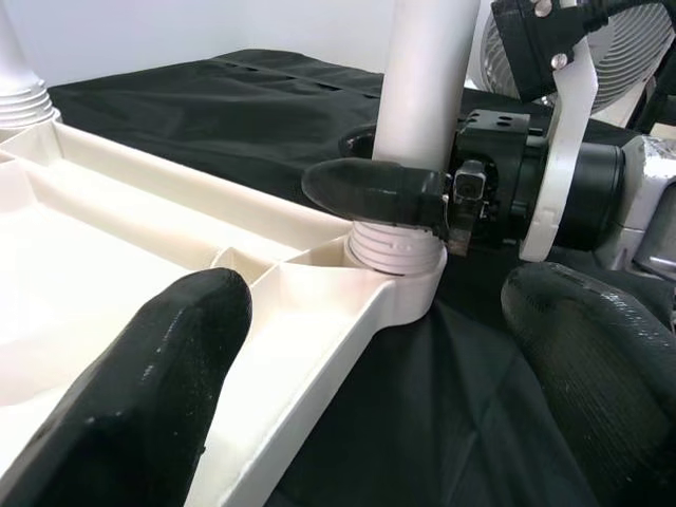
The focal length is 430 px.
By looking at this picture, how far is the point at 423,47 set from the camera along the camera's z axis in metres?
0.181

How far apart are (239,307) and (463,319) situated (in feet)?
0.540

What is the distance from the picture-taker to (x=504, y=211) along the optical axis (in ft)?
0.618

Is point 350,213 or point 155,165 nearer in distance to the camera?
point 350,213

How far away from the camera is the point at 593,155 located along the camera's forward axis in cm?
18.1

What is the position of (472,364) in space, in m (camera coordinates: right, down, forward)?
(0.062, 0.054, 0.206)

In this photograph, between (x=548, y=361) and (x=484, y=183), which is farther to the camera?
(x=484, y=183)

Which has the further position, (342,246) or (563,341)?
(342,246)

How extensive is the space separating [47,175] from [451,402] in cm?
29.6

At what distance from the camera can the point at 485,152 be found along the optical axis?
18.8 cm

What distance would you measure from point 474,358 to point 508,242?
58 millimetres

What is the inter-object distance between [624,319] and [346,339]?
10.1cm

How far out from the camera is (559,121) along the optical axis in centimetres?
16.6

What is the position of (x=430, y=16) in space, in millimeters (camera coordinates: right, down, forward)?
(36, -96, 176)

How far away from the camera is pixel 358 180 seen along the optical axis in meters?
0.190

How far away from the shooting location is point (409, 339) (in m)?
0.218

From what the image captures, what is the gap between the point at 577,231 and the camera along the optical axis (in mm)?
188
